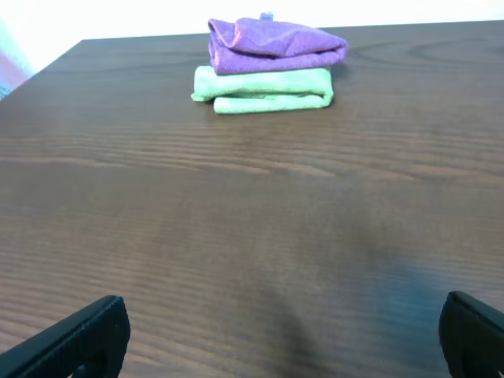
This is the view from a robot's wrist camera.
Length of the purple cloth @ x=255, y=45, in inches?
5.9 inches

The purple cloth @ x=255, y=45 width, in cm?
5.4 centimeters

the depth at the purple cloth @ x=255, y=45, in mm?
366 millimeters

